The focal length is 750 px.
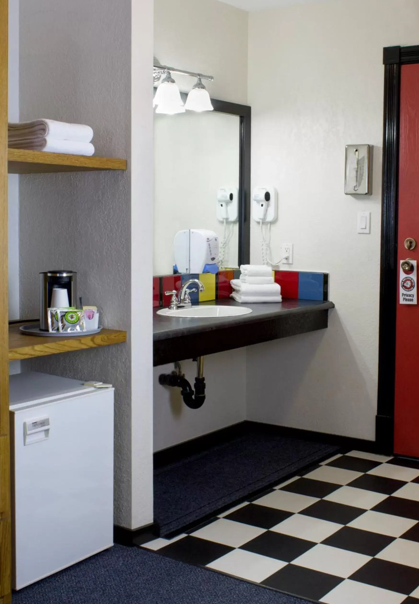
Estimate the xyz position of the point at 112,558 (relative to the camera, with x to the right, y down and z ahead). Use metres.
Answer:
(-0.33, 0.89, 2.63)

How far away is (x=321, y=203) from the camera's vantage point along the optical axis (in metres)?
4.04

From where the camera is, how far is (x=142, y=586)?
2.44 m

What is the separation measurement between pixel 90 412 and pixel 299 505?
1.14 metres

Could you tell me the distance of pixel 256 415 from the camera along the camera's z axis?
172 inches

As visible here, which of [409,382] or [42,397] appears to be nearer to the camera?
[42,397]

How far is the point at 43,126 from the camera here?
242cm

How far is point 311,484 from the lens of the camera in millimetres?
3497

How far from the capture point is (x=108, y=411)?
103 inches

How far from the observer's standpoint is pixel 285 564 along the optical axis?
2.63 m

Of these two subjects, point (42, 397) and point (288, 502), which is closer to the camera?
point (42, 397)

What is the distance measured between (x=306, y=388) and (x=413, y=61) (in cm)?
180

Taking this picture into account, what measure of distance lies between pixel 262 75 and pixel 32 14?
165 centimetres

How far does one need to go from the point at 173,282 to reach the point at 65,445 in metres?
1.38

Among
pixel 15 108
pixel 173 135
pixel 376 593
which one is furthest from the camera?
pixel 173 135

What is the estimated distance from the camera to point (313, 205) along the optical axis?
13.4 ft

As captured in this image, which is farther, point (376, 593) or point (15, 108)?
point (15, 108)

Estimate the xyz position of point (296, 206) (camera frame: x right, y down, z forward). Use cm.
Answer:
(48, -53, 413)

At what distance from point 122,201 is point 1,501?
42.1 inches

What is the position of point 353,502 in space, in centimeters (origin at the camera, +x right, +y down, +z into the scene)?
(62, 86, 327)

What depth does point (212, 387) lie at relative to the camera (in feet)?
13.5

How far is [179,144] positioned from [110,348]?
141 centimetres

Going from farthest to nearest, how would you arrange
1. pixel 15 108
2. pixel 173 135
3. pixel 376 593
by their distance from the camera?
pixel 173 135, pixel 15 108, pixel 376 593
